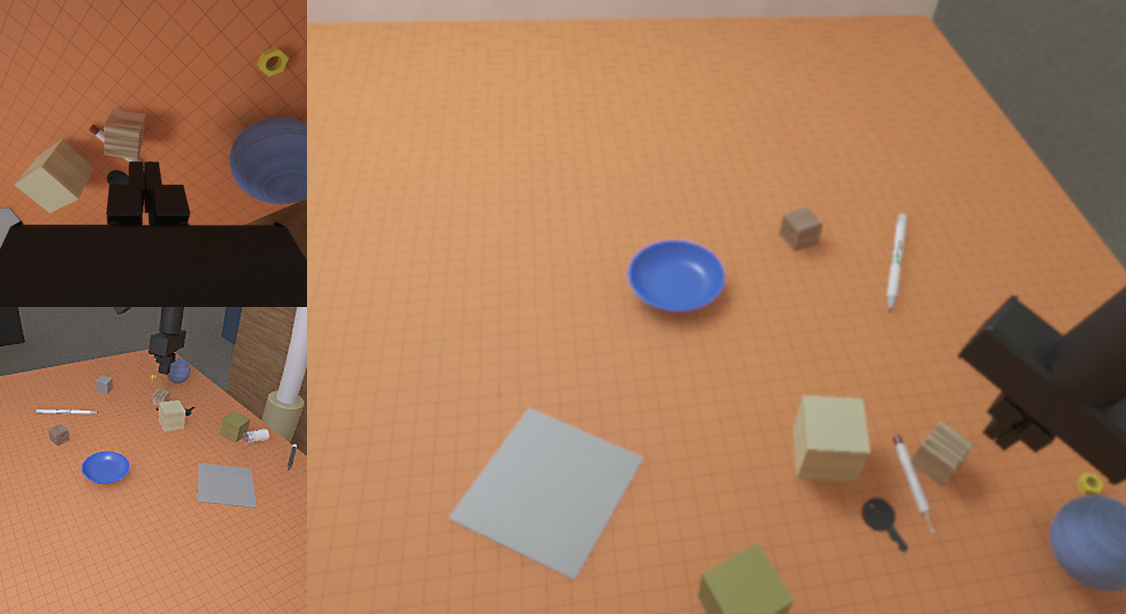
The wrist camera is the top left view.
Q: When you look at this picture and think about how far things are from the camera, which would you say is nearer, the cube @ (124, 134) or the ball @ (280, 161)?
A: The ball sits closer.
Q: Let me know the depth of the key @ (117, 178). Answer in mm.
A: Roughly 267 mm.
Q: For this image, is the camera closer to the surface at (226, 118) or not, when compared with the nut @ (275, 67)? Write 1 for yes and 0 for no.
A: 0
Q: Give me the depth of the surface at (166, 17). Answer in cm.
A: 17.0 cm.
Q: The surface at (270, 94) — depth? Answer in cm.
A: Depth: 19.6 cm.
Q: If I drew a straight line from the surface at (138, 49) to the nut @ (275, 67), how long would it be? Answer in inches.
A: Roughly 4.0 in in a straight line.
